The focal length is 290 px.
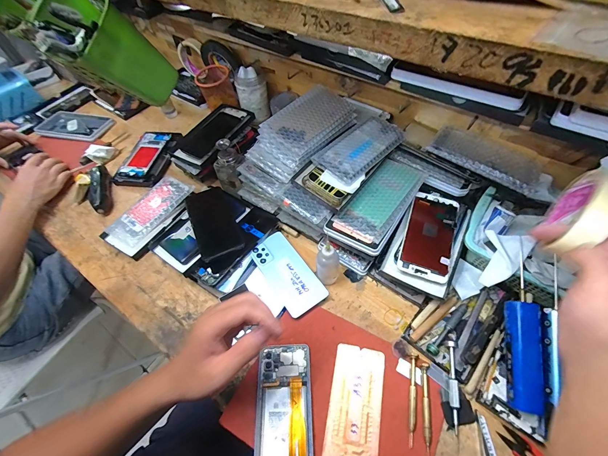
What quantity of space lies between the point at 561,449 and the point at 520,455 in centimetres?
13.2

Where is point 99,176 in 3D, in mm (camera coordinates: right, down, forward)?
(-447, -113, 630)

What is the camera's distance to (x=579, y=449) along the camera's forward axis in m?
0.234

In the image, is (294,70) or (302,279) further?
(294,70)

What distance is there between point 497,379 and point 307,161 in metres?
0.426

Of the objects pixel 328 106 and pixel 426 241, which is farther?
pixel 328 106

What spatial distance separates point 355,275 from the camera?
1.633 feet

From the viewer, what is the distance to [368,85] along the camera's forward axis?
0.562 metres

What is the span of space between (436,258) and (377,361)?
0.180 m

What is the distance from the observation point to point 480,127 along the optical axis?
488 mm

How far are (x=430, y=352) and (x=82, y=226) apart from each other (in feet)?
2.237

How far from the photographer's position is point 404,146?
51.7 cm

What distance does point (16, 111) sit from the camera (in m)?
0.761

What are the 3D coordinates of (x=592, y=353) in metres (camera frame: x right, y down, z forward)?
(0.227, 0.098, 0.226)

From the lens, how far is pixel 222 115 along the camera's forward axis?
697mm

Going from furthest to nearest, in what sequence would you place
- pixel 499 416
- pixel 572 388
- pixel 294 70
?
pixel 294 70 → pixel 499 416 → pixel 572 388

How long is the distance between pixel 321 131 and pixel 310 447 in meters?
0.457

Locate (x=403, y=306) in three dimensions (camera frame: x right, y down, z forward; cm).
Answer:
(16.0, 12.7, 46.4)

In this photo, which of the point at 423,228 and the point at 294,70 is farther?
the point at 294,70

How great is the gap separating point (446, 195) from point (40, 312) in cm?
90.2

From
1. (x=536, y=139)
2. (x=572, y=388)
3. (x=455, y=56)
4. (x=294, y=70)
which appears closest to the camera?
(x=455, y=56)

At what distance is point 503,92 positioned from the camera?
371 mm

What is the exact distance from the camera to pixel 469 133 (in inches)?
19.56
